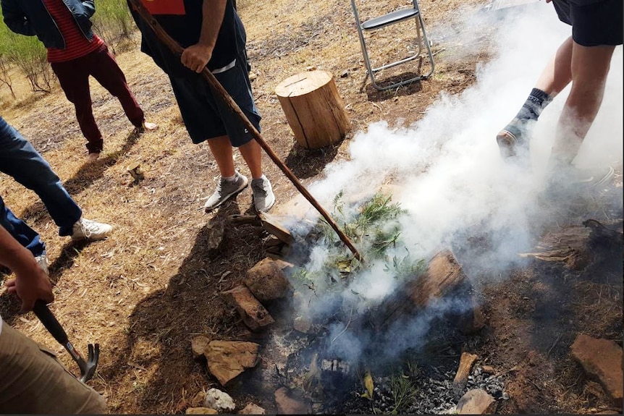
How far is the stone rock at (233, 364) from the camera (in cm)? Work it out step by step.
Edges: (203, 354), (258, 354)
Real size ≈ 31.5 cm
Size in pixels = 258 - 203 = 55 px
Focal length ≈ 420 px
Depth = focal length · real size / size in pixels = 420 · 31.5 / 55 = 240.5 cm
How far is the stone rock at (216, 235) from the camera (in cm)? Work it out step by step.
Edges: (216, 219), (216, 250)
Real size ≈ 24.3 cm
Size in pixels = 250 - 219 = 31 px
Depth = focal length · real size / size in pixels = 420 · 24.3 / 31 = 329.2 cm
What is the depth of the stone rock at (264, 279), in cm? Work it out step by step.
Edges: (244, 283), (289, 283)
Real size ≈ 28.7 cm
Size in pixels = 289 - 244 = 45 px
Depth = focal length · real size / size in pixels = 420 · 28.7 / 45 = 267.9 cm
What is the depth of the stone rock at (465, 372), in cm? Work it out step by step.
Edges: (473, 353), (455, 397)
Real size ≈ 23.5 cm
Size in pixels = √((473 - 455)² + (397 - 353)²) = 48 px
Depth = focal length · real size / size in pixels = 420 · 23.5 / 48 = 205.6 cm
